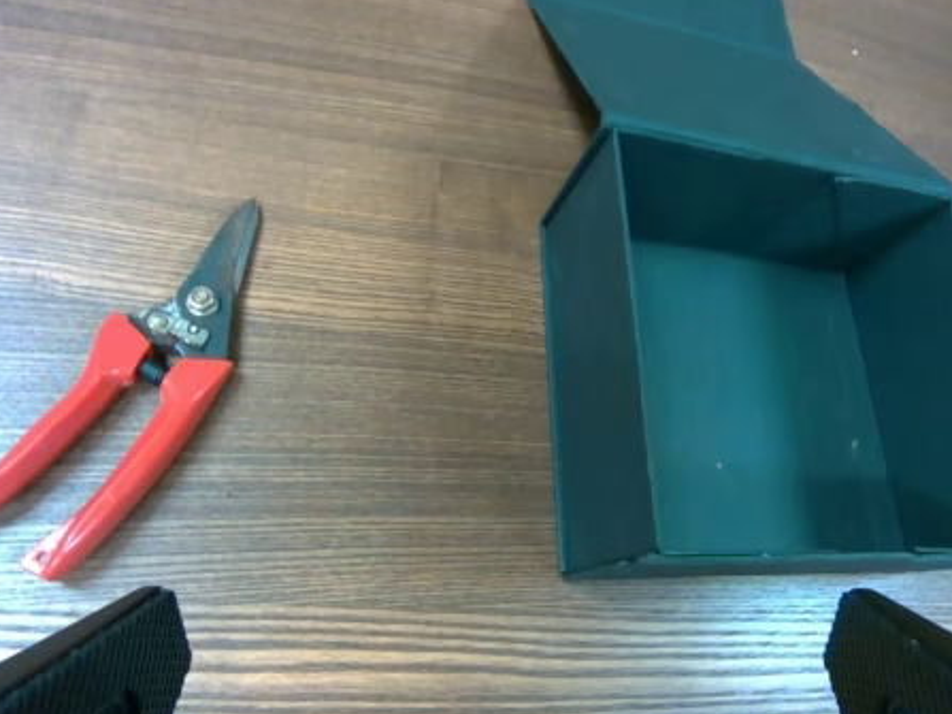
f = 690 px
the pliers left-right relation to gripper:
Left
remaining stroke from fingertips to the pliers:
177 mm
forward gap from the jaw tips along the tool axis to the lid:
345 mm
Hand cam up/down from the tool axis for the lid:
Up
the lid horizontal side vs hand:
Right
